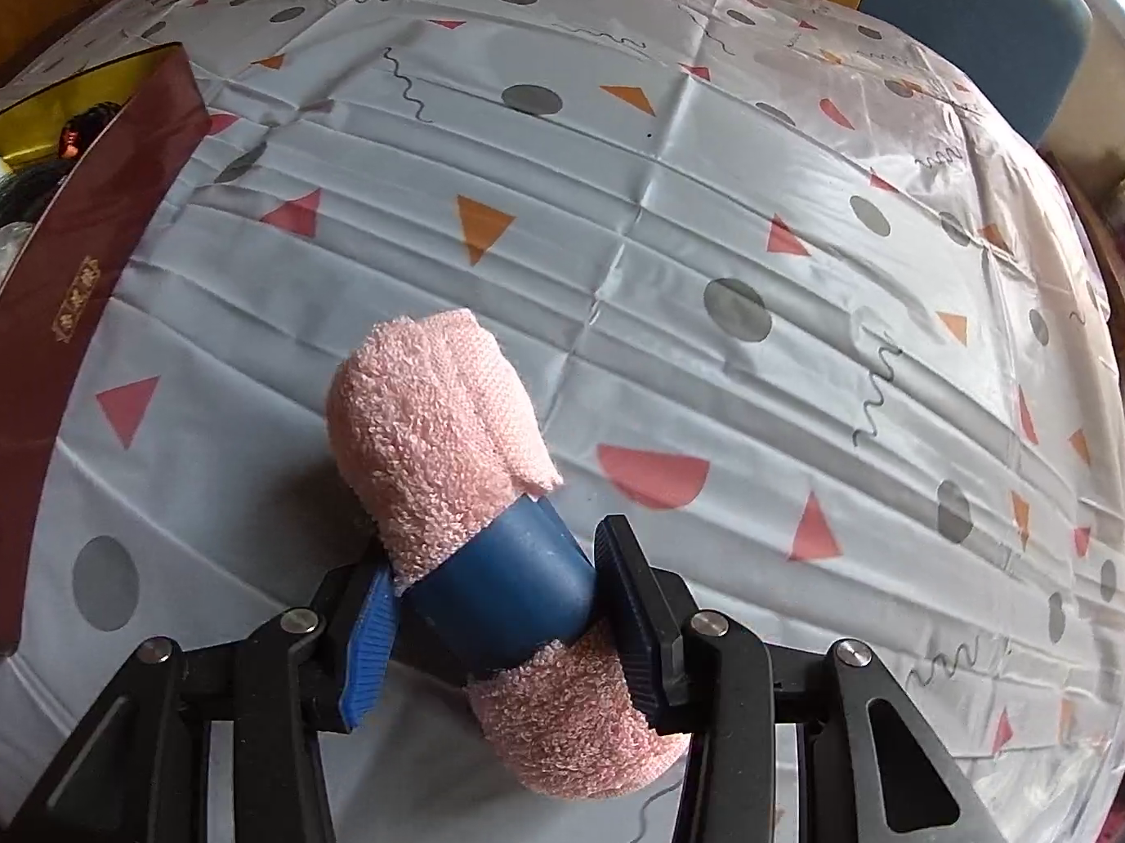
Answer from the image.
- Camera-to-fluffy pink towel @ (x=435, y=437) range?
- around 10.0 cm
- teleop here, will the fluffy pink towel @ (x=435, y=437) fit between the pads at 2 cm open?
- no
